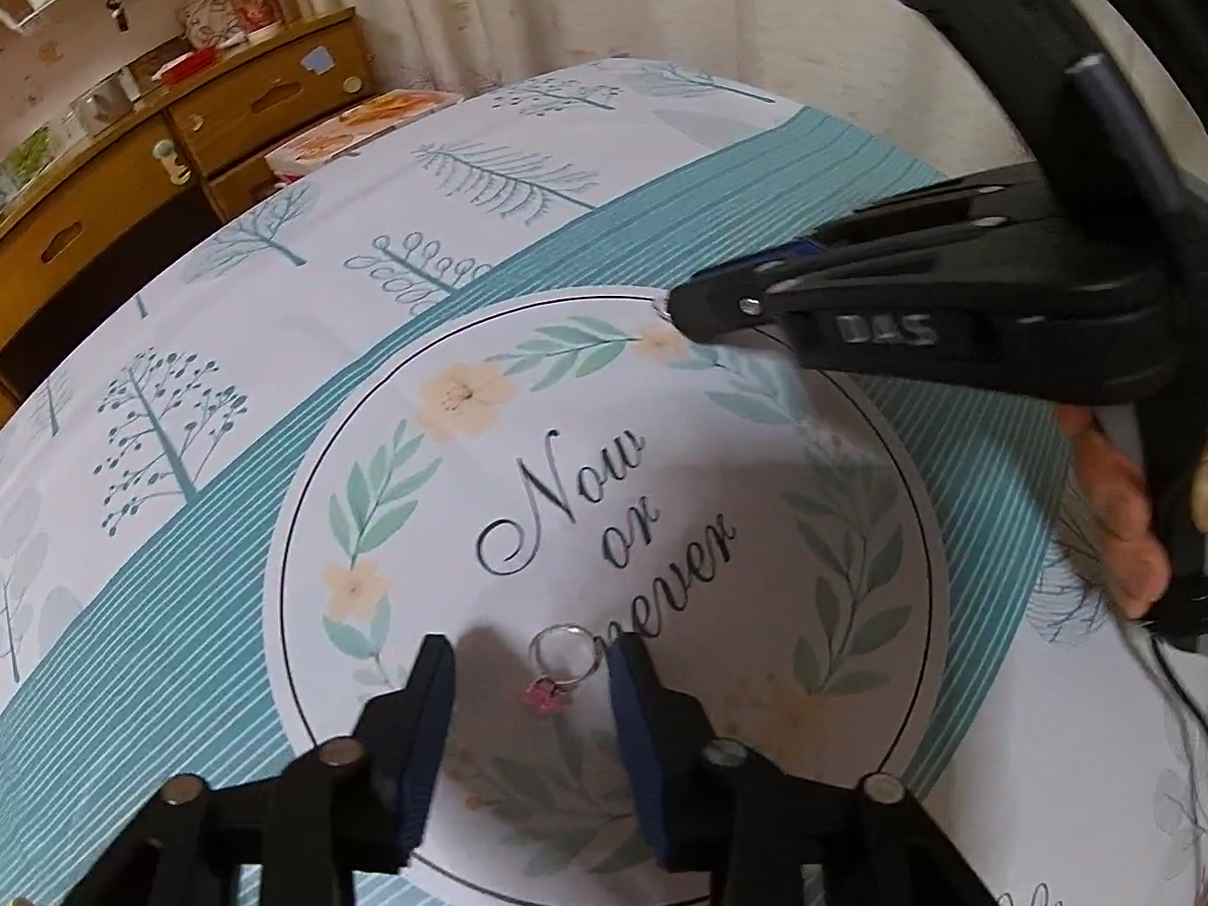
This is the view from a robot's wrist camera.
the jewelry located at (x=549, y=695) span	1in
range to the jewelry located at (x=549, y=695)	5in
